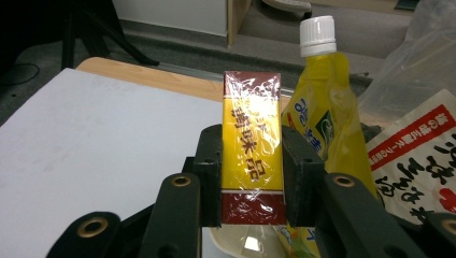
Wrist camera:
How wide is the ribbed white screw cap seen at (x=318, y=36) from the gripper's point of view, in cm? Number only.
2
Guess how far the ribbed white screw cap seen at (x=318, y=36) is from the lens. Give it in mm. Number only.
133
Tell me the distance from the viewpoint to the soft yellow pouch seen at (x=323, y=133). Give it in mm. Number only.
143
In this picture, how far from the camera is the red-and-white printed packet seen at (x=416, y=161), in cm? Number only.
15
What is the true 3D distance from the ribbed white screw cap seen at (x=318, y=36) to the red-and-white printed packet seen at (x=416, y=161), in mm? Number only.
104
